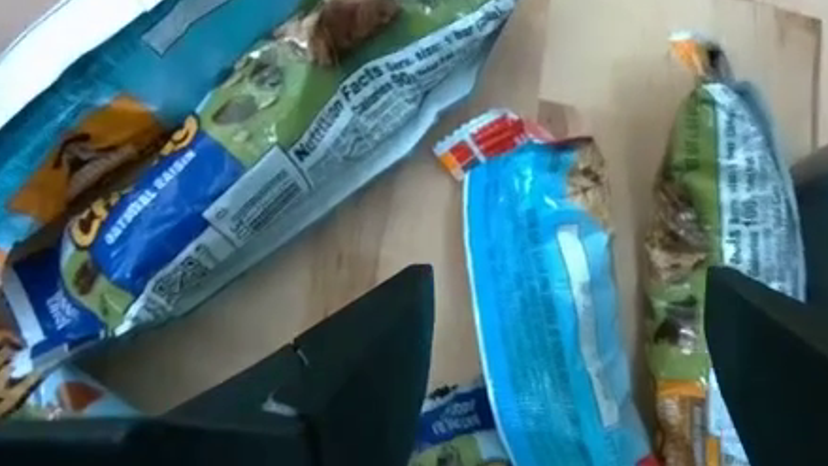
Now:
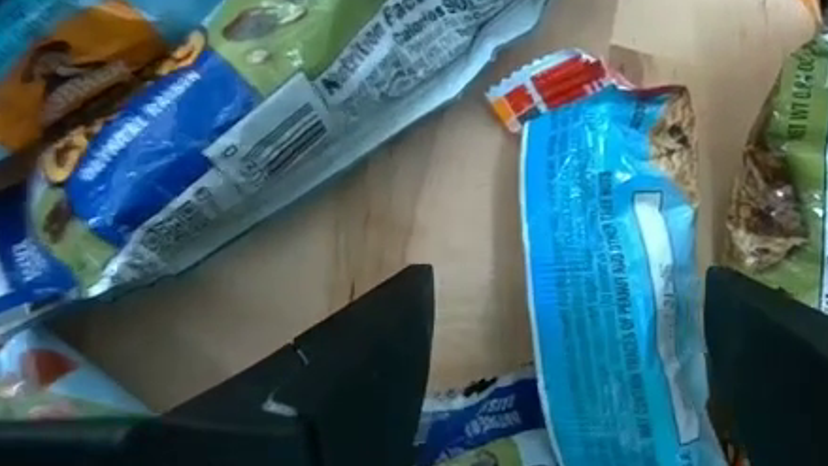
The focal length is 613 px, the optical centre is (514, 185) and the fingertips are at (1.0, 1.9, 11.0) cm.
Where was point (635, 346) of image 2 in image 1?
[562, 350]
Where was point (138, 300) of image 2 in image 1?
[151, 338]
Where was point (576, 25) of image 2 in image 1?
[507, 86]
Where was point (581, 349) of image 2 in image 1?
[518, 355]
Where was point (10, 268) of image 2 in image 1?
[44, 319]
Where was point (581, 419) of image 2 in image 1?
[522, 413]
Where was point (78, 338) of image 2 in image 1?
[101, 372]
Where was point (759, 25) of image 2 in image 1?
[663, 75]
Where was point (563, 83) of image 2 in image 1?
[496, 137]
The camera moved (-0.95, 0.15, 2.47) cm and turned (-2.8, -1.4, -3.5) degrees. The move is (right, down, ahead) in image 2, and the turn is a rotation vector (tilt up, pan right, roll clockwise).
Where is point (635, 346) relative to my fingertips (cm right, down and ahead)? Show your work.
In image 1: (562, 350)
Lens distortion: small
Without the rotation = (562, 350) rotated by (2.8, 1.4, 3.5) degrees = (567, 322)
Disparity in x = 567 − 635 = -68 px
Pixels from centre = 567 − 514 = 53 px
Depth = (focal length × move right − pixels from centre × move ahead) ÷ disparity = (613 × (-0.95) − 53 × 2.47) ÷ (-68) = (-582.35 − 130.91) ÷ (-68) = -713.26 ÷ (-68) = 10.5 cm
Right of the camera = (x − centre x) × depth ÷ focal length = (635 − 514) × 10.5 ÷ 613 = 2.1 cm
Down from the camera = (y − centre y) × depth ÷ focal length = (346 − 185) × 10.5 ÷ 613 = 2.8 cm
Offset = (right, down, depth) − fingertips = (2.1, 2.8, 10.5) − (1.0, 1.9, 11.0) = (1.1, 0.9, -0.5) cm
Between the fingers? yes
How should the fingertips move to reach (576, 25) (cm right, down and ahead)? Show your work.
In image 1: (507, 86)
Lens distortion: small
Without the rotation = (507, 86) rotated by (2.8, 1.4, 3.5) degrees = (529, 55)
Disparity in x = 529 − 576 = -47 px
Pixels from centre = 529 − 514 = 15 px
Depth = (focal length × move right − pixels from centre × move ahead) ÷ disparity = (613 × (-0.95) − 15 × 2.47) ÷ (-47) = (-582.35 − 37.05) ÷ (-47) = -619.4 ÷ (-47) = 13.2 cm
Right of the camera = (x − centre x) × depth ÷ focal length = (576 − 514) × 13.2 ÷ 613 = 1.3 cm
Down from the camera = (y − centre y) × depth ÷ focal length = (25 − 185) × 13.2 ÷ 613 = -3.4 cm
Offset = (right, down, depth) − fingertips = (1.3, -3.4, 13.2) − (1.0, 1.9, 11.0) = (0.3, -5.3, 2.2) cm
Between the fingers? no
